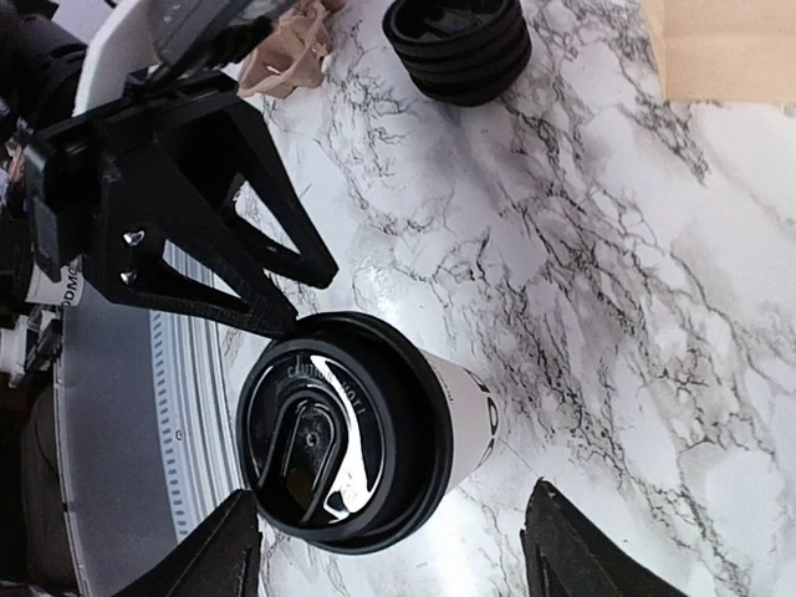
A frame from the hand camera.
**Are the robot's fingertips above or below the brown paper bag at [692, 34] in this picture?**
Below

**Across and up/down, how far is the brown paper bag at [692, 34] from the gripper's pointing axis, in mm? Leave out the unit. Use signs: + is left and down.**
(-151, -139)

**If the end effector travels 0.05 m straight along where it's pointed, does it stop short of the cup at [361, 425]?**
Nope

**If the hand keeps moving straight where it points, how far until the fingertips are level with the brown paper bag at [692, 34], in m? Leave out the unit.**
0.127

